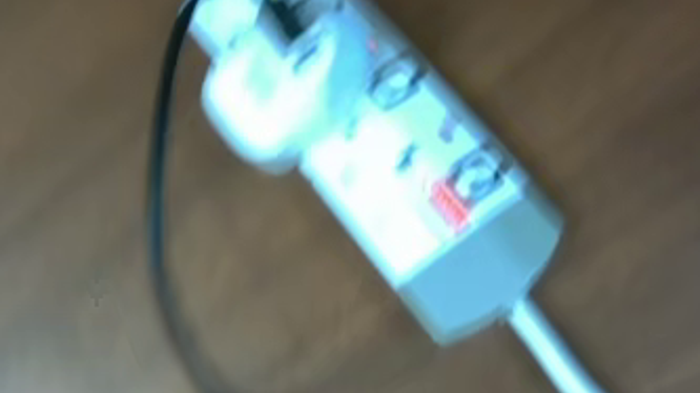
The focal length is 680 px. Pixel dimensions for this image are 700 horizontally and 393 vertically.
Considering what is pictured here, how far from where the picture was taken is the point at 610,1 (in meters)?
0.32

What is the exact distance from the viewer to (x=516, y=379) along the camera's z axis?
29.4 centimetres

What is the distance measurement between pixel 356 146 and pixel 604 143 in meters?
0.10

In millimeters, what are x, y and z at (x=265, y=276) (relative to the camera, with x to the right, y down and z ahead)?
(-41, 38, 322)

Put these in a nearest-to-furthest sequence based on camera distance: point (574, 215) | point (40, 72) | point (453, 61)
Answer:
point (574, 215) → point (453, 61) → point (40, 72)

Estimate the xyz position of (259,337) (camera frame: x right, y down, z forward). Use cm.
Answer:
(-4.3, 6.6, 31.6)

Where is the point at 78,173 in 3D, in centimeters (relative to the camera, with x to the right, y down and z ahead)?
(-14.6, -1.3, 35.2)

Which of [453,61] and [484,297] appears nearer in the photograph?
[484,297]

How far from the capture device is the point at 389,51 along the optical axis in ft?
1.03

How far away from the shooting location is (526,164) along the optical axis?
312 mm

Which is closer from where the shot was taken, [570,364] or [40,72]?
[570,364]

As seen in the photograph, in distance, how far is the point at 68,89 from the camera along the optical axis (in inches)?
14.35

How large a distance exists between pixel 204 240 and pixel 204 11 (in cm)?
11.0

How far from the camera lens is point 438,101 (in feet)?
1.01

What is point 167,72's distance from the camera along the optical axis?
35.5 centimetres

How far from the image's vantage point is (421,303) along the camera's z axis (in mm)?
284

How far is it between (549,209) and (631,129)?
4.7 centimetres

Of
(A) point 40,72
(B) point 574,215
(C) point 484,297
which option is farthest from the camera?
(A) point 40,72

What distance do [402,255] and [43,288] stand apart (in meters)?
0.19

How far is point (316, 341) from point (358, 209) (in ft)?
0.21

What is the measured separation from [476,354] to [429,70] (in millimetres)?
130

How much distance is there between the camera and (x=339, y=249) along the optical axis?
31.9 cm

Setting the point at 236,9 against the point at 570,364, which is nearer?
the point at 570,364
